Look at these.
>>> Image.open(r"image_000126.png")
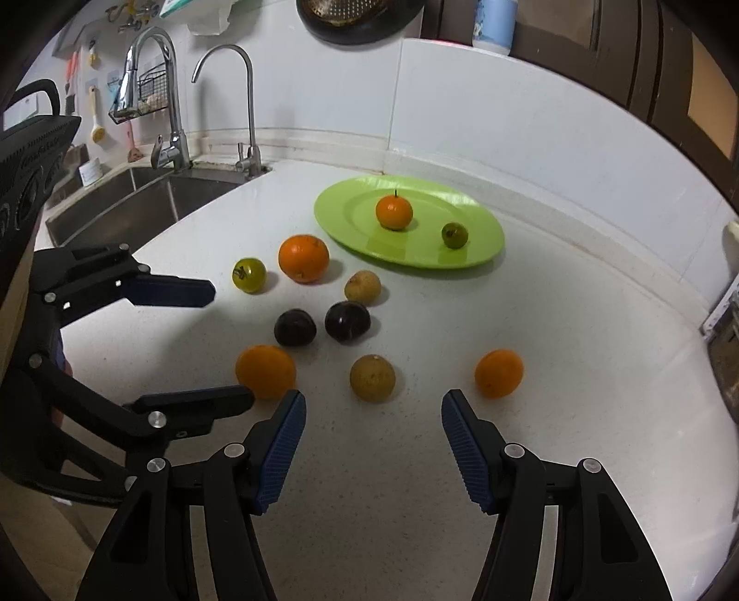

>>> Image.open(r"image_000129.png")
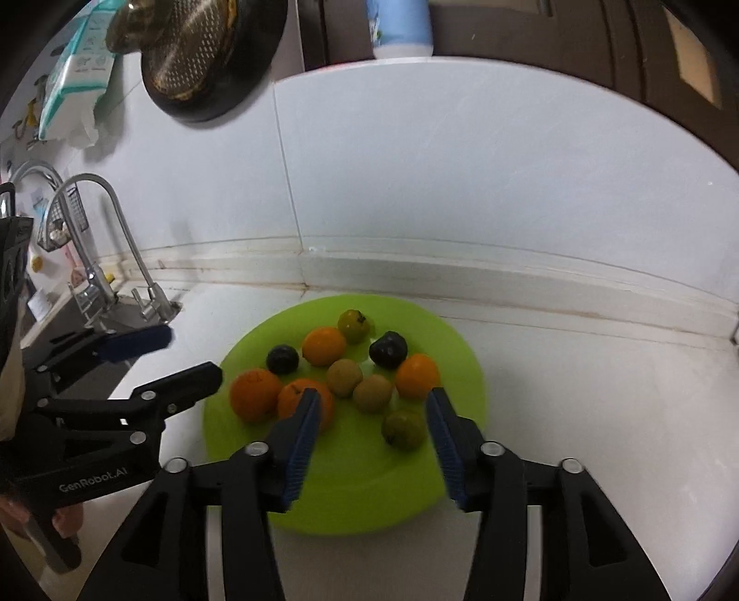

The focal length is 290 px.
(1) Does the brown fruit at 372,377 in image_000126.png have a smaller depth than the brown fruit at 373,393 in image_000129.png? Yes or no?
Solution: Yes.
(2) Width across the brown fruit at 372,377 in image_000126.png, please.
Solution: 1 inch.
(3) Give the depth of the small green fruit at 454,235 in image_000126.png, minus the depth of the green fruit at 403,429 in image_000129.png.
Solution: 4 inches.
